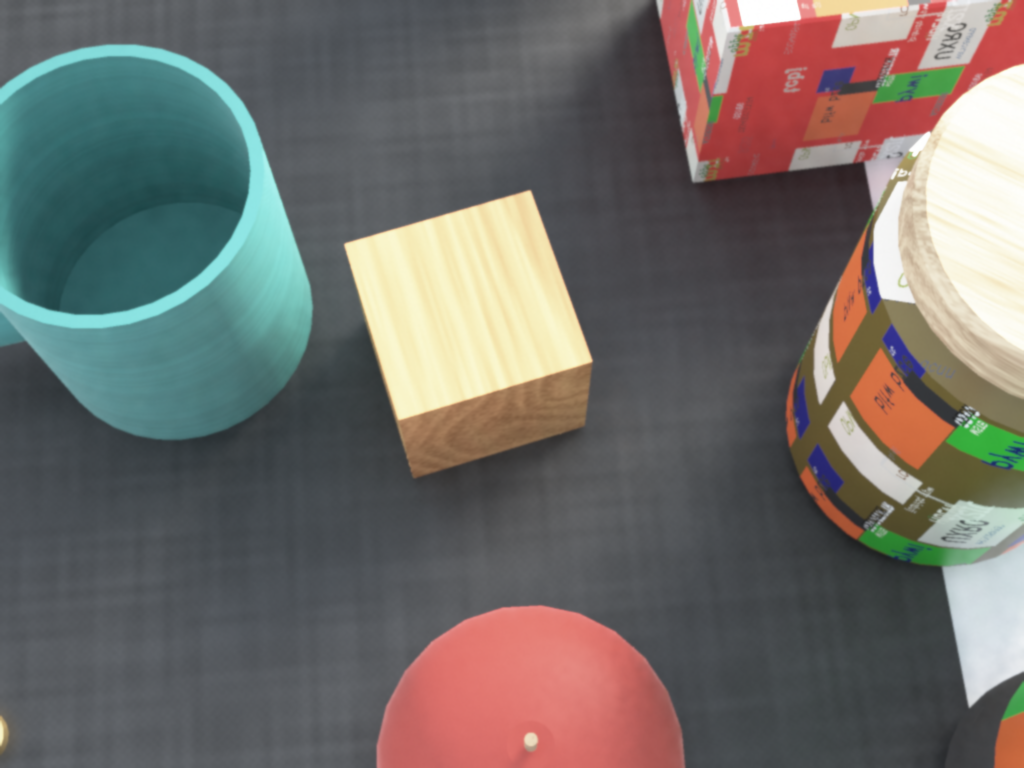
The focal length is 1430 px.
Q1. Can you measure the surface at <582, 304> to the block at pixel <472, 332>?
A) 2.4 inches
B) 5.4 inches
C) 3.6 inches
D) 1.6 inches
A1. A

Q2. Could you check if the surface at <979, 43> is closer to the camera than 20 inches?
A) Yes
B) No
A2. A

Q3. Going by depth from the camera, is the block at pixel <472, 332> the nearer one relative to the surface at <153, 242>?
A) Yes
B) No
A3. A

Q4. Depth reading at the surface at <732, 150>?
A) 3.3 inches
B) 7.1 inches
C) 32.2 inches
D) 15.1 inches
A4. D

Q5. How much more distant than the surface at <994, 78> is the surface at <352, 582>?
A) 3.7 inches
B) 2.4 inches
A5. A

